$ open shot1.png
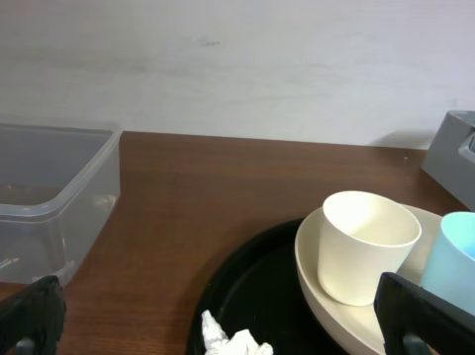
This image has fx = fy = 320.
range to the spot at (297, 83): 0.582 meters
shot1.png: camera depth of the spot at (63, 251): 0.274 meters
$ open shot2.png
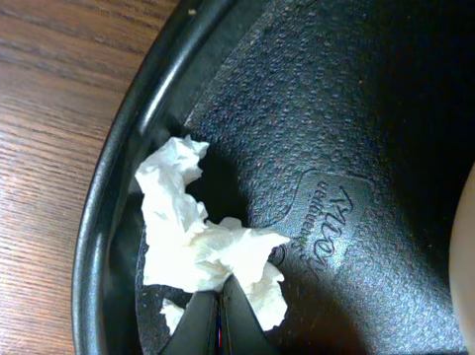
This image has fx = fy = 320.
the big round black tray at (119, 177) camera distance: 0.086 meters
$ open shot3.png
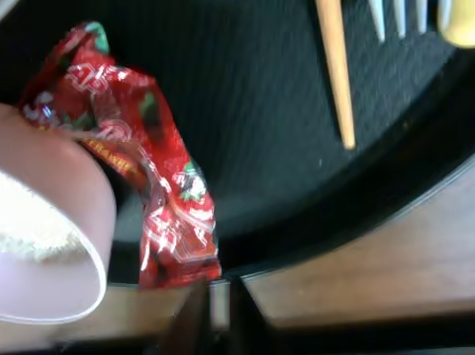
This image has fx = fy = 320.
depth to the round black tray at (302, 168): 0.149 meters
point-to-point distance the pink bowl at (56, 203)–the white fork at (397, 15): 0.129 meters
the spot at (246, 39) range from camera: 0.115 meters
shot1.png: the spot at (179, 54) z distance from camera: 0.548 meters
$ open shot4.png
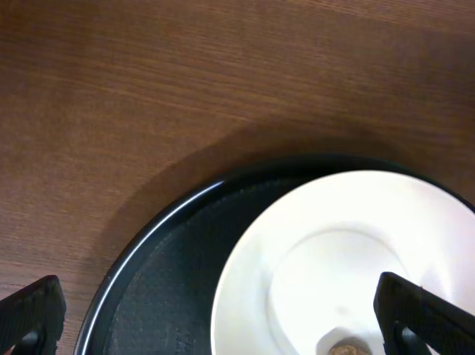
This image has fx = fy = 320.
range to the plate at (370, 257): 0.259 meters
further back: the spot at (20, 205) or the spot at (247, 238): the spot at (20, 205)
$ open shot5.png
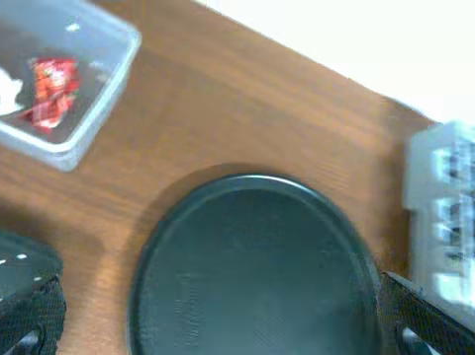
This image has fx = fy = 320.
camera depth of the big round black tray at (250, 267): 0.438 meters
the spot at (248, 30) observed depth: 0.588 meters
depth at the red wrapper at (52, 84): 0.396 meters
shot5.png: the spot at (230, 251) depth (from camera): 0.434 meters
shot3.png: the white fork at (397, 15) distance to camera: 0.104 meters
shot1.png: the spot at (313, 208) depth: 0.431 meters
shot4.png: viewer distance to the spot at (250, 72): 0.265 meters
